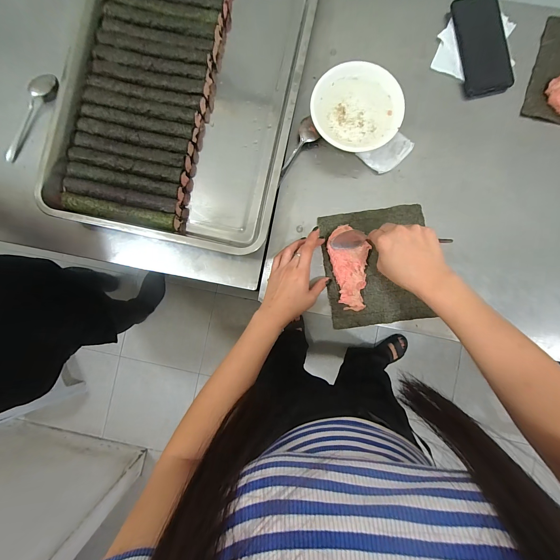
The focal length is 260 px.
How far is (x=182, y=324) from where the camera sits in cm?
119.9

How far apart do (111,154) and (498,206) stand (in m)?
0.663

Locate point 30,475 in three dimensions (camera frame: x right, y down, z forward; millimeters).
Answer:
(-1125, 879, 1151)

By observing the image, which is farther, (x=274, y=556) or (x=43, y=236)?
(x=43, y=236)

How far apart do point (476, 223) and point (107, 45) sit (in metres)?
0.701

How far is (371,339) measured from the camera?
1204 mm

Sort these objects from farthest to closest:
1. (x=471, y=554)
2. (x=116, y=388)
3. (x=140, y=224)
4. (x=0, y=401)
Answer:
(x=116, y=388), (x=0, y=401), (x=140, y=224), (x=471, y=554)

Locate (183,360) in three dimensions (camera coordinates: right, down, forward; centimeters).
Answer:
(-45.1, 37.9, 120.7)

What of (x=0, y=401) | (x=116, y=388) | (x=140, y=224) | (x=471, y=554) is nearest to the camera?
(x=471, y=554)

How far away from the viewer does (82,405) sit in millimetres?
1206

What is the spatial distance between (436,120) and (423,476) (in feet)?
1.730

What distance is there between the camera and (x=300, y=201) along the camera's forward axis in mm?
452

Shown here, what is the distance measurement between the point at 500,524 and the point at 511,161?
533 millimetres

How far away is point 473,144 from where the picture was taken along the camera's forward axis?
0.457 m

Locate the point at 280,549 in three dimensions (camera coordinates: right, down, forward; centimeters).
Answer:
(0.0, 14.1, 13.5)

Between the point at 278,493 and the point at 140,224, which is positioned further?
the point at 140,224

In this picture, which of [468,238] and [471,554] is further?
[468,238]

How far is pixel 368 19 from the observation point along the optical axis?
0.469 m

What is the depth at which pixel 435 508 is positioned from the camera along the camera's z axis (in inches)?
5.80

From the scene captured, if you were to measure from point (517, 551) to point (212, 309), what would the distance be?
3.814ft

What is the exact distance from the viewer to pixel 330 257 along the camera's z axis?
0.443 meters

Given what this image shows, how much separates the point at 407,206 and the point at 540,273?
0.248m

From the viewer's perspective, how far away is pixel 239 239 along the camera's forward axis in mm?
458
